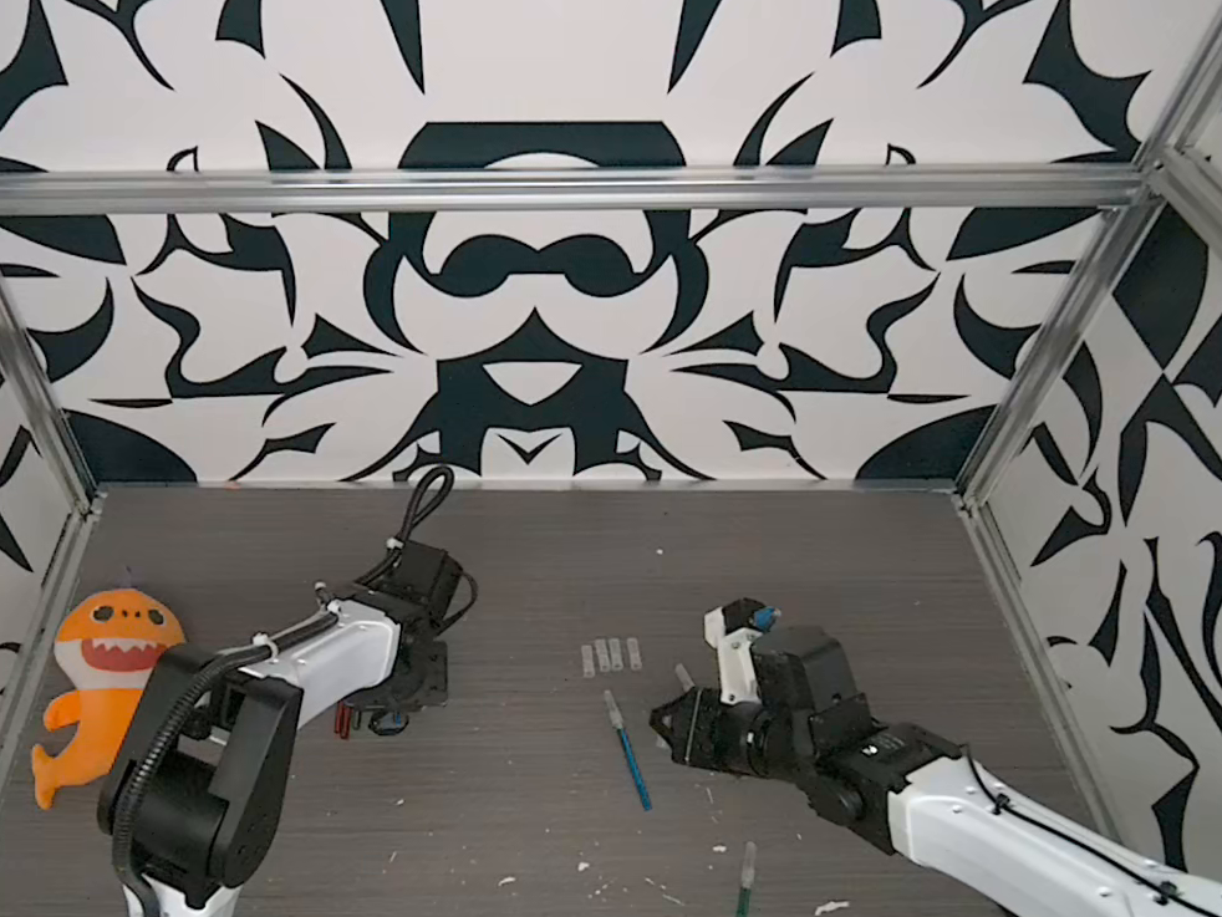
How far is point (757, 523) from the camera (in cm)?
122.4
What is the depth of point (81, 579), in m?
1.185
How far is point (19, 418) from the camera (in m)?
1.147
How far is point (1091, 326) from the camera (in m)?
1.047
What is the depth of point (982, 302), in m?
1.068
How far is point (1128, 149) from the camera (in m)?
0.928
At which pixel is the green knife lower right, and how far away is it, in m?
(748, 874), 0.897 m
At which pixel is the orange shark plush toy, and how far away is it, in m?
(107, 647), 0.959 m
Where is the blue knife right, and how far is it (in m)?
(635, 770), 0.976 m
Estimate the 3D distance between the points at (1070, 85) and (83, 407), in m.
1.121
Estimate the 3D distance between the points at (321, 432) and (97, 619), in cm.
37.7
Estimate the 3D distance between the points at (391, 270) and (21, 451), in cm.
51.0
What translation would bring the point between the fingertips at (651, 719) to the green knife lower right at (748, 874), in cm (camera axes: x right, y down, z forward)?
9.7, 15.0, 2.6
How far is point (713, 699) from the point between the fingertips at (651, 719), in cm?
10.7
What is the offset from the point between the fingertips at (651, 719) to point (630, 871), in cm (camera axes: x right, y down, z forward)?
-1.4, 15.2, 3.9
